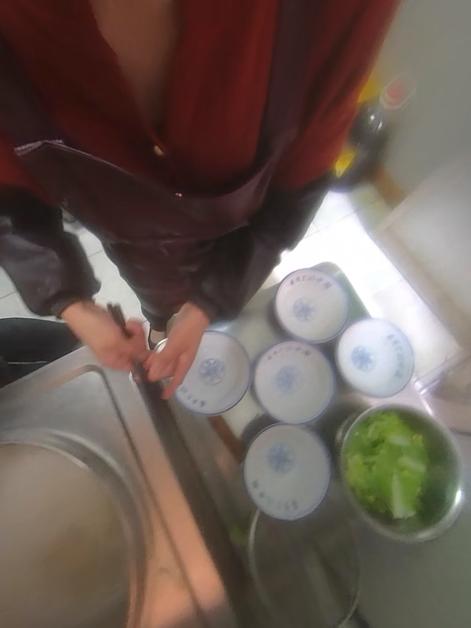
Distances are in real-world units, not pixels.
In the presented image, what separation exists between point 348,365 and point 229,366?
0.35m

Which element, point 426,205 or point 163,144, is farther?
point 426,205

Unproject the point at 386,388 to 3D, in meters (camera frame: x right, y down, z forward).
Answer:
(0.391, 0.194, 0.627)

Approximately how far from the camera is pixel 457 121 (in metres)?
0.87

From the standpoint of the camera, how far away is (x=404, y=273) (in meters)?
1.06

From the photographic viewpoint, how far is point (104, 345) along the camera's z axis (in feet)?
1.09

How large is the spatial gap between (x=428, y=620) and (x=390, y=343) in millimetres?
743

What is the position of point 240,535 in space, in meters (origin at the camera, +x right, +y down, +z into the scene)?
(0.011, 0.555, 0.605)

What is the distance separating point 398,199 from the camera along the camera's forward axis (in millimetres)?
1060

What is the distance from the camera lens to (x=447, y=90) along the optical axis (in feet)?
3.11

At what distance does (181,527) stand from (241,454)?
0.24m

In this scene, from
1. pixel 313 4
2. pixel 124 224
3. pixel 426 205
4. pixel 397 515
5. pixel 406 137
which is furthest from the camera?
pixel 406 137

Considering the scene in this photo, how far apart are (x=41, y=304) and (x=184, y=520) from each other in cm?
48.2

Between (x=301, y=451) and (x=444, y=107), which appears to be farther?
(x=444, y=107)

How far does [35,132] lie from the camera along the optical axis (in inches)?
6.67

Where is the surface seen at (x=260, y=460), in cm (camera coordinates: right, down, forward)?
(6.5, 38.8, 64.2)

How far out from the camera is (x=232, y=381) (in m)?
0.66

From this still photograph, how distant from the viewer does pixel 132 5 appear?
13.0 cm

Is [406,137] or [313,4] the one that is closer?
[313,4]

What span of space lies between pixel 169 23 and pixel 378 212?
1.29m

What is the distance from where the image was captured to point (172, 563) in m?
0.45

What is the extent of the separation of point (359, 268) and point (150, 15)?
4.462 feet

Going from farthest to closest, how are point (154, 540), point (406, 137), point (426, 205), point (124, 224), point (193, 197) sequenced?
point (406, 137), point (426, 205), point (154, 540), point (124, 224), point (193, 197)
